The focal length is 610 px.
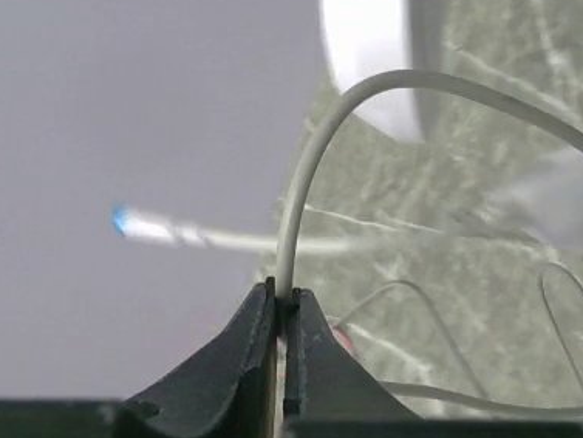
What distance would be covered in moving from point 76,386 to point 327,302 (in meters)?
0.28

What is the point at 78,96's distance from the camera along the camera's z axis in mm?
539

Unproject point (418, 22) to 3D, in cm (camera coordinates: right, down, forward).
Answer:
(3.9, -6.0, 18.6)

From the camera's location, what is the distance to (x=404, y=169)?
54.9cm

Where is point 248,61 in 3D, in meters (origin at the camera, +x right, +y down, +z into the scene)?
(-0.043, -0.159, 0.617)

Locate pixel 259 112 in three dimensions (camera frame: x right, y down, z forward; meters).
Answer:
(-0.034, -0.113, 0.644)

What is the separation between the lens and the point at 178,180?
24.41 inches

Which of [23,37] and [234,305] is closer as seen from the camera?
[23,37]

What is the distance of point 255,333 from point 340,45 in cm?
11.7

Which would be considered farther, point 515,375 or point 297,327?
point 515,375

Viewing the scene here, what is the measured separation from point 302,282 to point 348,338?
0.09 m

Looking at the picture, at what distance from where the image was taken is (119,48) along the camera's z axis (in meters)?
0.54

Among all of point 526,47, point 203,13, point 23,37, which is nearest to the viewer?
point 526,47

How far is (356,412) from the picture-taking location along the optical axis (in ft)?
0.24

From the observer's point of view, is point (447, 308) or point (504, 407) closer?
point (504, 407)

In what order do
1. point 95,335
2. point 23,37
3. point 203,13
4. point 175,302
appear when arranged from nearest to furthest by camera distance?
point 23,37 < point 203,13 < point 95,335 < point 175,302

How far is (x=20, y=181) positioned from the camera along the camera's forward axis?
536 millimetres

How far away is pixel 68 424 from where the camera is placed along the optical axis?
0.04 metres

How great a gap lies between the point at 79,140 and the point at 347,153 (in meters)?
0.25

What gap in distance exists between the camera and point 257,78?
629 millimetres

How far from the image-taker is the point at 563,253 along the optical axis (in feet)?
1.38

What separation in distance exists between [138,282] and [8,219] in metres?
0.15

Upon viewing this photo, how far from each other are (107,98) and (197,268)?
210 millimetres
